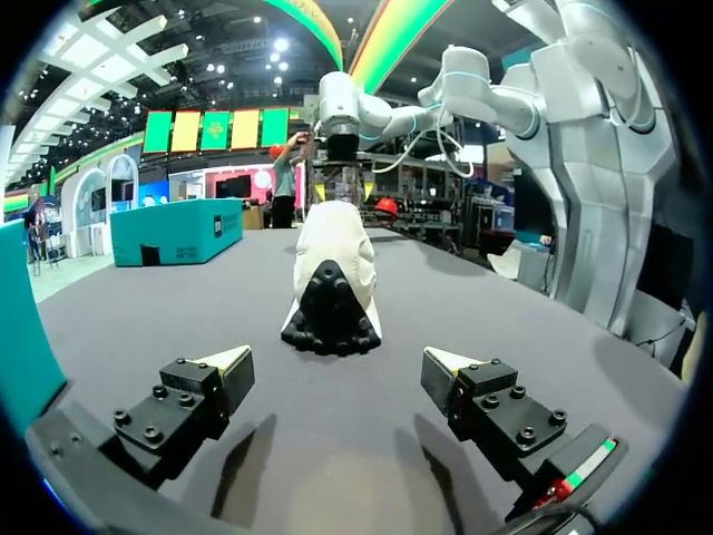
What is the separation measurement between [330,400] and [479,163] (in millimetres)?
5802

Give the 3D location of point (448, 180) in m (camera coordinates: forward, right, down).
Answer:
(2.639, 1.253, -1.092)

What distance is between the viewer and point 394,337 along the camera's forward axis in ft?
0.712

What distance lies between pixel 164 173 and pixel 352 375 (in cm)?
637.8

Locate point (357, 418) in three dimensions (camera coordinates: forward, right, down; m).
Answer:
(0.123, 0.005, 0.093)

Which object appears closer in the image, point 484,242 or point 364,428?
point 364,428

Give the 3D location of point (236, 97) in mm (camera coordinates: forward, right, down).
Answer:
(4037, -2642, -3998)

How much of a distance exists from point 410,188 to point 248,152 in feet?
12.683

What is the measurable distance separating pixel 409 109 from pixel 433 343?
0.771 meters

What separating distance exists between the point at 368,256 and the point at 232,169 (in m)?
5.531

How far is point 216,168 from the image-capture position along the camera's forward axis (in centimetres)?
443.5

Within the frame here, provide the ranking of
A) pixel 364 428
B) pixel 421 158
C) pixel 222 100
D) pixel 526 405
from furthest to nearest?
pixel 222 100 → pixel 421 158 → pixel 364 428 → pixel 526 405

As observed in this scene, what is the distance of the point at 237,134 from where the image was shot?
4.209 meters

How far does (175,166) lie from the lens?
161.54 inches

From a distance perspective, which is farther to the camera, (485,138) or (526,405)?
(485,138)

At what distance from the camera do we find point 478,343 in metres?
0.197

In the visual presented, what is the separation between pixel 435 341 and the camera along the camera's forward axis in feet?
0.682

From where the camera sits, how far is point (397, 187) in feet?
8.790

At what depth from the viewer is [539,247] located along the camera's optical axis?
0.981 meters

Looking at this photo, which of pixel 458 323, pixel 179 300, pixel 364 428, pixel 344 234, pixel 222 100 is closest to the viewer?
pixel 364 428

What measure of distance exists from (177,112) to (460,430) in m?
6.644

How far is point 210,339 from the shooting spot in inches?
7.58

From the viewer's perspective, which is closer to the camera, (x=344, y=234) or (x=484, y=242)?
(x=344, y=234)
